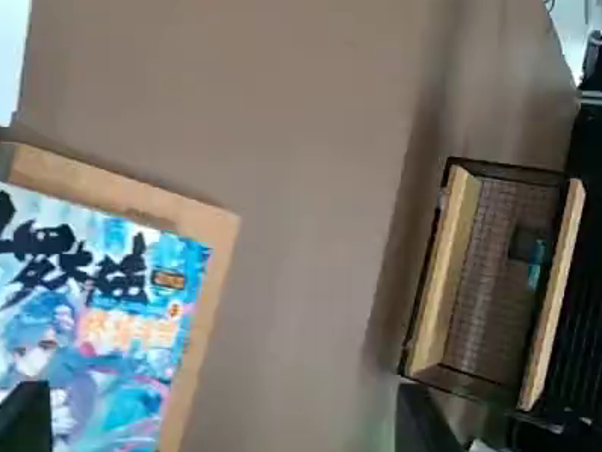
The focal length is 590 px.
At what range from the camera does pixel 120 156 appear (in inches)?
11.57

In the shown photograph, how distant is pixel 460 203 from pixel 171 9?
60.6 centimetres

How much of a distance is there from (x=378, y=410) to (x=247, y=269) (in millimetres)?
408

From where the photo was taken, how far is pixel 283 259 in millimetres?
463

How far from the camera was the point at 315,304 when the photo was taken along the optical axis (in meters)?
0.53

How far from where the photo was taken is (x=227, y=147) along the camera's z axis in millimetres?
370

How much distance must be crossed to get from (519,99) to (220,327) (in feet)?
2.90

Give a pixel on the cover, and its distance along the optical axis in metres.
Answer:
[20, 330], 0.220 metres

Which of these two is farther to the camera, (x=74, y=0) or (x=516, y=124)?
(x=516, y=124)

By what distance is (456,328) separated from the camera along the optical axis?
93.3 centimetres

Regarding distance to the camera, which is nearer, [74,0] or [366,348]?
[74,0]

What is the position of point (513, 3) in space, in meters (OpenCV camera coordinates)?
(0.331, -0.348, 0.924)

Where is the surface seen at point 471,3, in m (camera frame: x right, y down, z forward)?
(0.214, -0.281, 0.745)

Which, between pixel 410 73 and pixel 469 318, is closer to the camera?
pixel 410 73

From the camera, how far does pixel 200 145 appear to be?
0.35 m

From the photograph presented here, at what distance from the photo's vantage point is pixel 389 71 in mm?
565

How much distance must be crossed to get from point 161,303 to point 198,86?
13.1 cm

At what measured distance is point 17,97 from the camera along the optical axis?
0.23m
